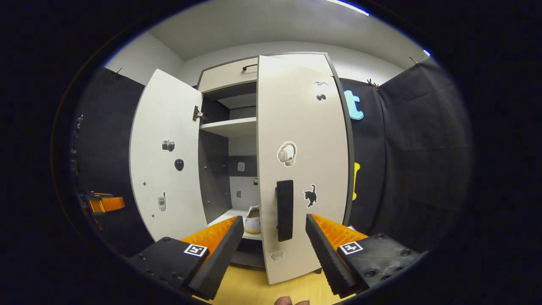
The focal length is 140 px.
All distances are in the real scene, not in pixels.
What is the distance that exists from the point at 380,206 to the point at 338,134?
106.9 cm

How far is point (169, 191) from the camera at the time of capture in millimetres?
282

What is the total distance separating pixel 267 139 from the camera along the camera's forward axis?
0.27 metres

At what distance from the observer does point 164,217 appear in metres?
0.24

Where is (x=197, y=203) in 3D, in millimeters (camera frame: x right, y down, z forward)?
(-259, 187, 403)

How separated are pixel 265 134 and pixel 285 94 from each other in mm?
123

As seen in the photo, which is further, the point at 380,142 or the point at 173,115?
the point at 380,142

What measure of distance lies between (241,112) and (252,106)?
72 mm

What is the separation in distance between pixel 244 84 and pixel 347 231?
0.51m

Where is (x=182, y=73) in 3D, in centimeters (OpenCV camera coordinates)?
(-110.8, -116.5, 111.9)

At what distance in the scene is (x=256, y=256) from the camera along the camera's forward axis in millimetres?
442

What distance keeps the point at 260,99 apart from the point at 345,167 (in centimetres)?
29.5

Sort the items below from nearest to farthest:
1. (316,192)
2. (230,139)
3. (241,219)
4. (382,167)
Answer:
(241,219), (316,192), (230,139), (382,167)

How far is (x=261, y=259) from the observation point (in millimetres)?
422

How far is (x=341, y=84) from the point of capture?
35.63 inches

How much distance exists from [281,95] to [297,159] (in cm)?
16.6

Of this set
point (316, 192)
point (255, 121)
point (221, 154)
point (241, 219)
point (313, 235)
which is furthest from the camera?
point (221, 154)

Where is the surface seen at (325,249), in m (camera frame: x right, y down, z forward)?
(0.039, 0.078, 0.072)

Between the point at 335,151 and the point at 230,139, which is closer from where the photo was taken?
the point at 335,151

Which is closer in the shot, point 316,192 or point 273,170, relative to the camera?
point 273,170

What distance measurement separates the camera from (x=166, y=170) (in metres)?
0.28

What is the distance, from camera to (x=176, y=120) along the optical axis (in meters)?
0.32

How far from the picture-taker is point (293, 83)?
0.983ft
